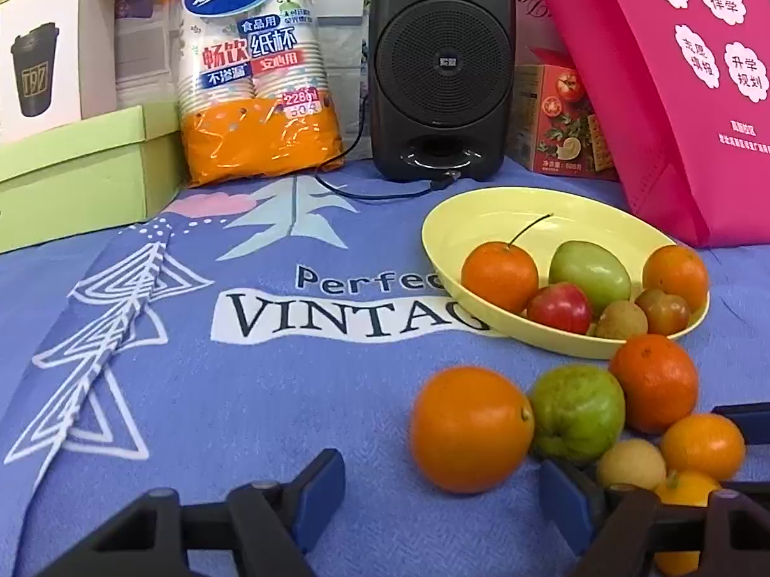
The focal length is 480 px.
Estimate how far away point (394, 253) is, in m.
0.294
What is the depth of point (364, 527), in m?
0.141
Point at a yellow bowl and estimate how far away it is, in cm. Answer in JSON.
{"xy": [487, 216], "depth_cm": 33.3}
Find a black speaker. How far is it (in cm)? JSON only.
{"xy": [442, 56], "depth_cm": 34.1}
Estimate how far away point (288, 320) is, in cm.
22.3
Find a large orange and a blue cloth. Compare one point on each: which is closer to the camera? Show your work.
Large orange: pixel (471, 429), depth ~ 14.3 cm
Blue cloth: pixel (168, 388), depth ~ 17.8 cm
Comparison: 14.3 < 17.8
Answer: large orange
